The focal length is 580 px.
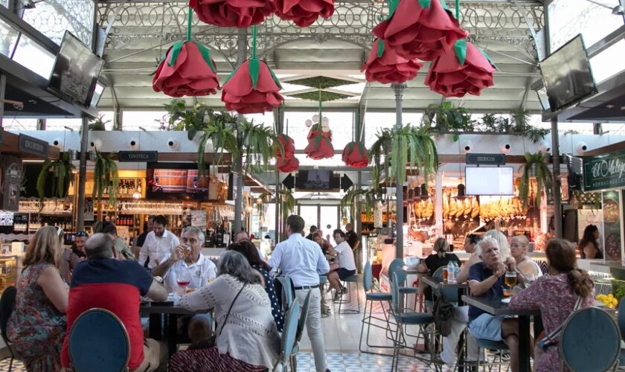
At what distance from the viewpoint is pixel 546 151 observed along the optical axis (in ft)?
38.2

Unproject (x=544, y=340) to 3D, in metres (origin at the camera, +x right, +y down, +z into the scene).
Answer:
(1.47, 0.98, 3.67)

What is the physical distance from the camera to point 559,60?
330 inches

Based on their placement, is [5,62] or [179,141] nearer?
[5,62]

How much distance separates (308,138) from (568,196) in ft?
22.1

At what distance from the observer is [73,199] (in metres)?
13.9

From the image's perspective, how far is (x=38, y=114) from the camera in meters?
10.4

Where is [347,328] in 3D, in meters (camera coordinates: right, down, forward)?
(0.51, 2.06, 8.35)

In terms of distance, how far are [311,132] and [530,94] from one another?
33.1ft

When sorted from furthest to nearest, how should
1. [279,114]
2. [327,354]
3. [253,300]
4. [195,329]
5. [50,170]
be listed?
[279,114] → [50,170] → [327,354] → [195,329] → [253,300]

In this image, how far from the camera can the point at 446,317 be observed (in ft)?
17.4

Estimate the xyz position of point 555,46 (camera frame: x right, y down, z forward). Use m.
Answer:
(4.16, -2.39, 9.88)

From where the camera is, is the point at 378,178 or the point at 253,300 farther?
the point at 378,178

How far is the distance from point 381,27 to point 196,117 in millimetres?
9147

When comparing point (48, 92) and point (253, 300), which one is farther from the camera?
point (48, 92)

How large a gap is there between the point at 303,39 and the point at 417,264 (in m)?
4.74

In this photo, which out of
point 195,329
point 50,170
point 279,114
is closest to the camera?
point 195,329

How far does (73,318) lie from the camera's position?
3404 millimetres

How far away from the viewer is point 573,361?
3.42 m

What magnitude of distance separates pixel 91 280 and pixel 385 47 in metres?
2.16

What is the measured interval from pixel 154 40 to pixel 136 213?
4.31 meters

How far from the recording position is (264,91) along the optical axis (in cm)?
307

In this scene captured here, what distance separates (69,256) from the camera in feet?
23.5
